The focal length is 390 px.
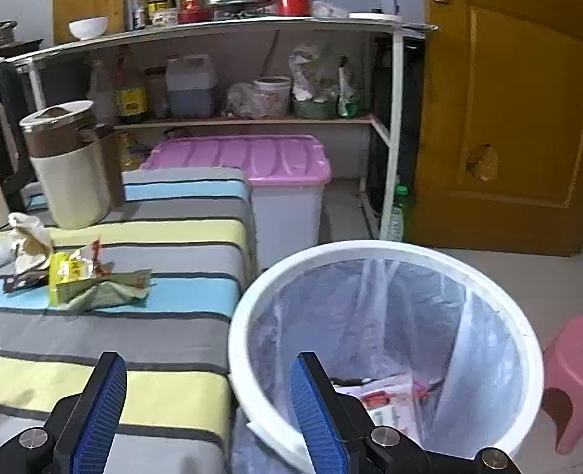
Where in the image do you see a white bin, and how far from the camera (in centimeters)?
(386, 347), 40.6 centimeters

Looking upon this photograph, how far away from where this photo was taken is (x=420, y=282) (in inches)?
14.55

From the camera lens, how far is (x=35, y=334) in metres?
0.26

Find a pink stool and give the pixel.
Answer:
[582, 372]

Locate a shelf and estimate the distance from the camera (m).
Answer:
(240, 30), 0.930 m

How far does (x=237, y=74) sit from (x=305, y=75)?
1.011 ft

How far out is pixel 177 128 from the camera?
1349mm

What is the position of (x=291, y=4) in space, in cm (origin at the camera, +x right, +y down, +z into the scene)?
(3.1, -58.9, 86.6)

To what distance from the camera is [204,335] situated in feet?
0.89

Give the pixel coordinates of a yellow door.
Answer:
(518, 49)

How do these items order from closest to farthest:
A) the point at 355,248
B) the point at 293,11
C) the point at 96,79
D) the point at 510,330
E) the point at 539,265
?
the point at 510,330 → the point at 355,248 → the point at 293,11 → the point at 96,79 → the point at 539,265

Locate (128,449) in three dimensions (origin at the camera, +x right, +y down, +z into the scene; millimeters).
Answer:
(-89, 123, 187)

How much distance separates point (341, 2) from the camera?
1.02 metres

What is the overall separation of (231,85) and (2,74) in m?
1.08

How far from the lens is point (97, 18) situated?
2.843 ft

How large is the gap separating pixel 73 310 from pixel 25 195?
0.932 ft

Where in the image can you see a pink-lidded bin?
[272, 182]

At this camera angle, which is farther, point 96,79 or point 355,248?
point 96,79

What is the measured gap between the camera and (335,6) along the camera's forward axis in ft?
3.33

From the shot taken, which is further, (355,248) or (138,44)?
(138,44)

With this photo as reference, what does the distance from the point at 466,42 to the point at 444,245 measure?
0.67 metres

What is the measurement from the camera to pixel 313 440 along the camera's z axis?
91 mm
